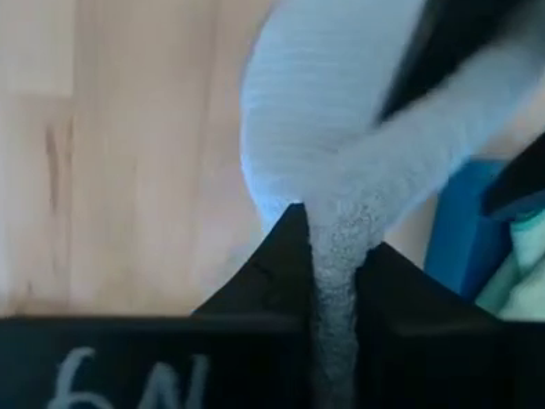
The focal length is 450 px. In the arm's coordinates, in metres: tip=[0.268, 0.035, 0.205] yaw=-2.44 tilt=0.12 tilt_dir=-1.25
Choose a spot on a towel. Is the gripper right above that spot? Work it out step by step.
Towel: at (330, 283)
Spot straight below the gripper: (272, 109)
Offset right in the picture: about -0.001 m
Offset up in the picture: about 0.003 m
Picture right, in the arm's axes = (cos(yaw), sin(yaw)) = (cos(-2.44), sin(-2.44)) = (-0.764, -0.645)
Picture up, in the arm's axes = (-sin(yaw), cos(yaw)) = (0.645, -0.764)
Move = offset right * picture right + offset up * picture up = -0.001 * (-0.764, -0.645) + 0.003 * (0.645, -0.764) = (0.003, -0.002) m
New position = tip + move = (0.268, 0.035) + (0.003, -0.002) = (0.271, 0.033) m
Distance to move = sqrt(0.003^2 + (-0.002)^2) = 0.004 m
Lined up (within 0.02 m)? 0.004 < 0.02, so yes
